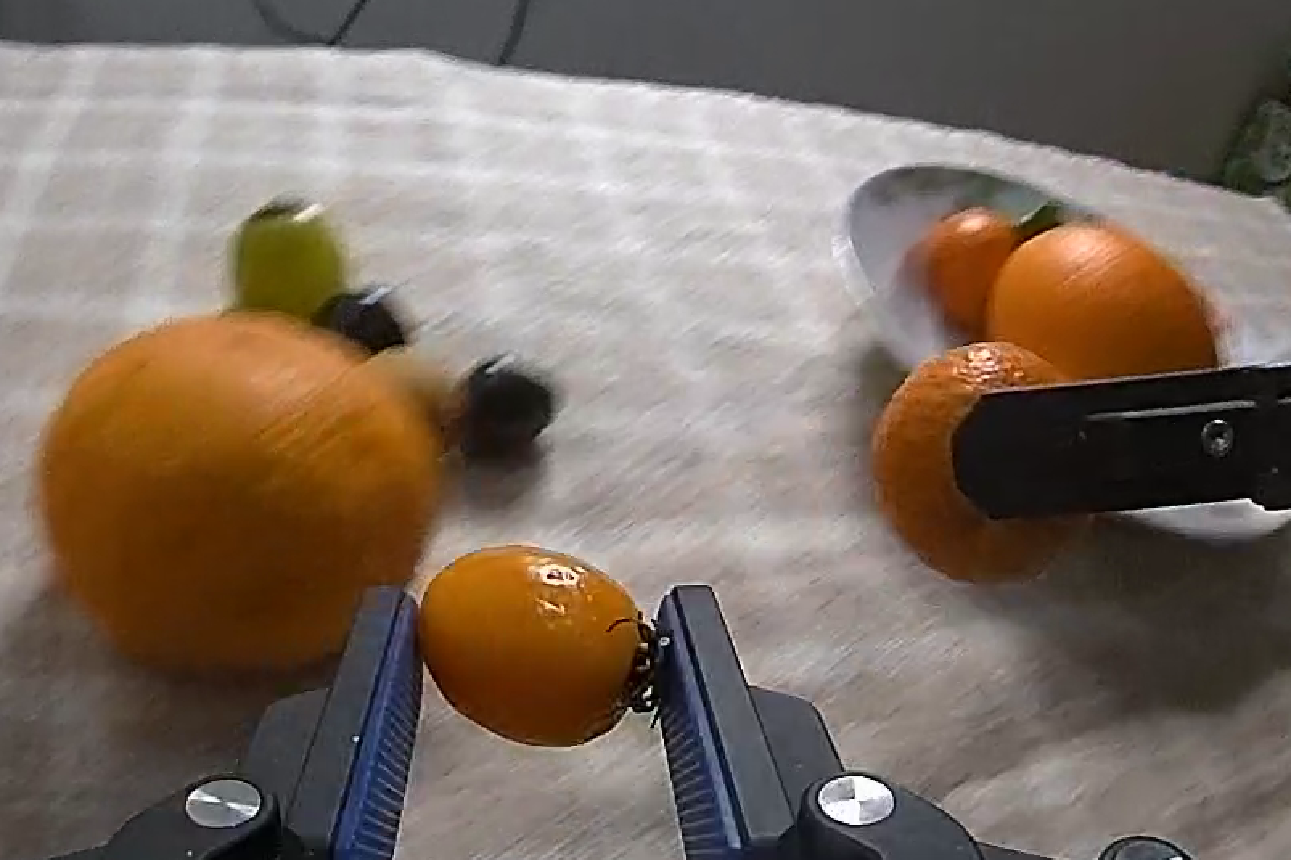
The camera is separated from the small orange tomato-like fruit at 526,638 by 110 mm.
The real width of the small orange tomato-like fruit at 526,638 is roughly 27 mm.
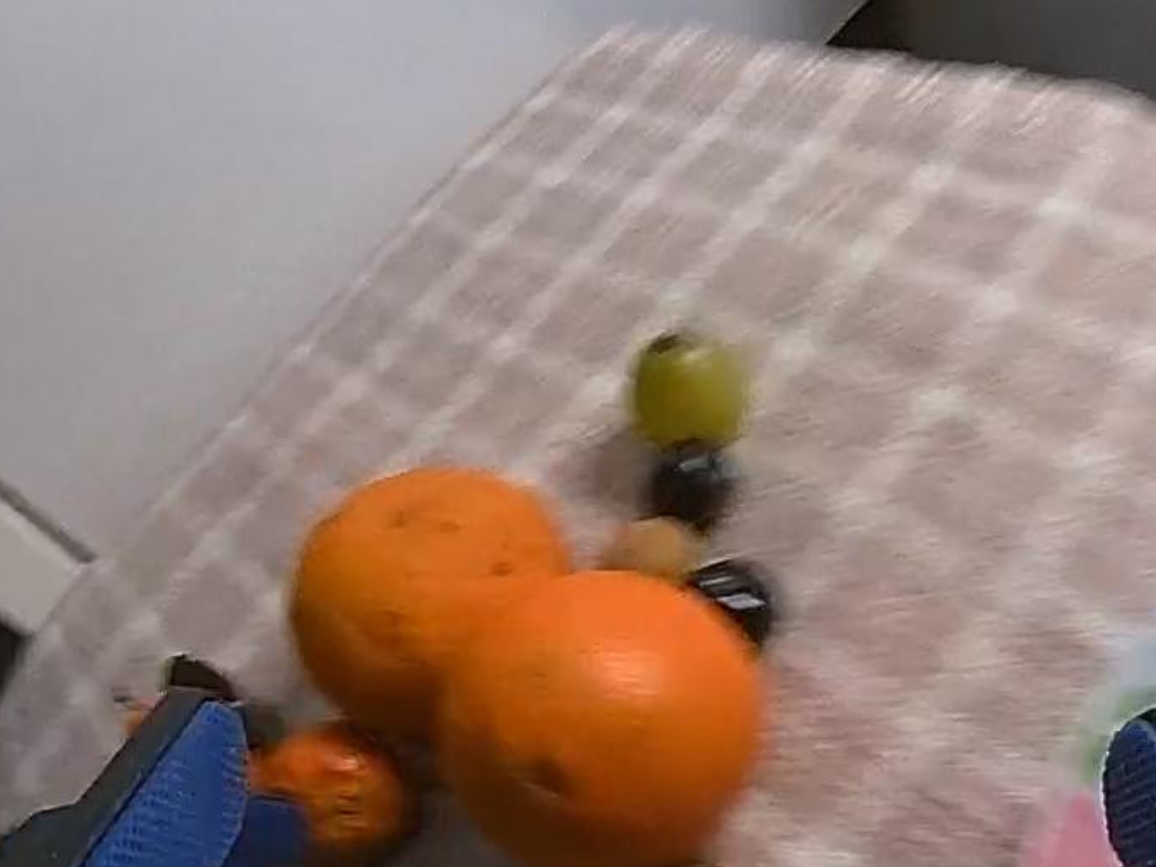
The camera is separated from the big smooth orange at 606,706 by 182 mm.
The real width of the green round fruit at 691,376 is roughly 31 mm.
